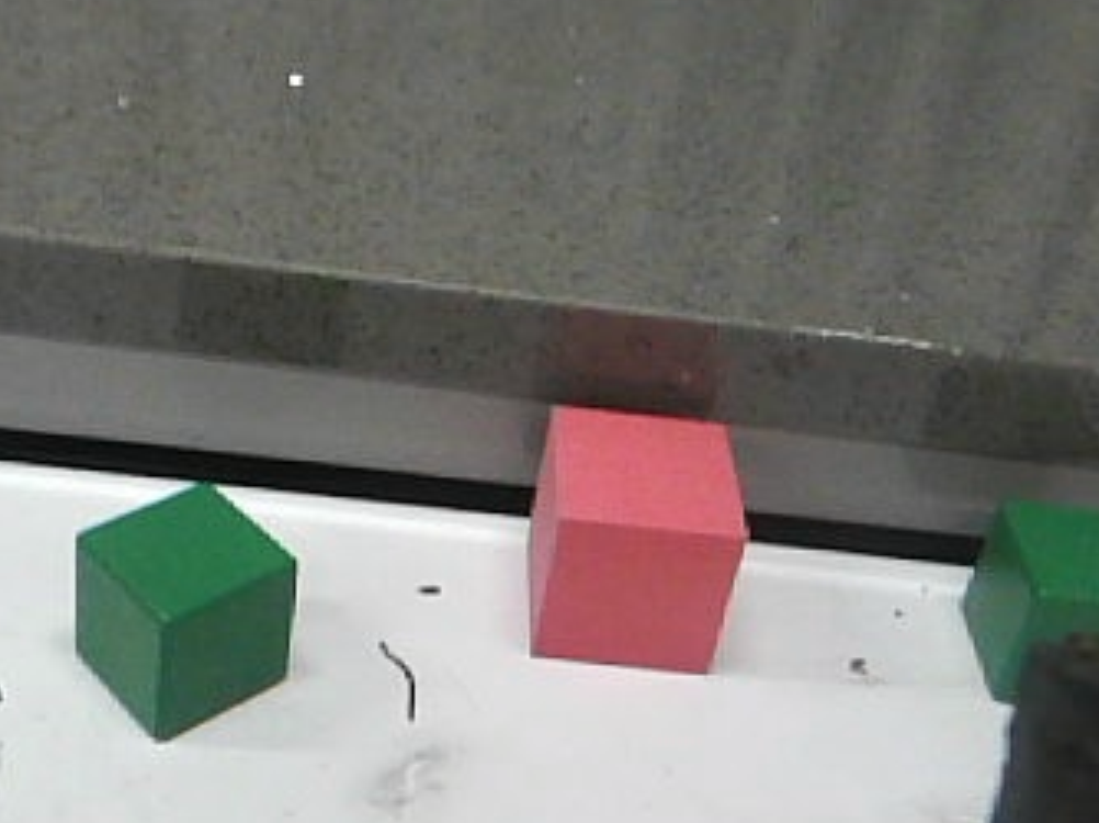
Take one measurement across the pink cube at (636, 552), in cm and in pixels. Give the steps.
Physical size ≈ 8.2 cm
Edge pixels: (624, 664), (651, 415)
Apparent size = √((651 − 624)² + (664 − 415)²) = 250 px
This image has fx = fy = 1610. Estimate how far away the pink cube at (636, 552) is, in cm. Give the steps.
Depth = focal length × physical size ÷ apparent size = 1610 × 8.2 ÷ 250 = 52.8 cm
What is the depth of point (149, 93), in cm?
62.5
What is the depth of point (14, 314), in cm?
54.3
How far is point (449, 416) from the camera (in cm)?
56.2
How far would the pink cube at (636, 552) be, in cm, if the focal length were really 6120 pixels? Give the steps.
Depth = focal length × physical size ÷ apparent size = 6120 × 8.2 ÷ 250 = 200.7 cm
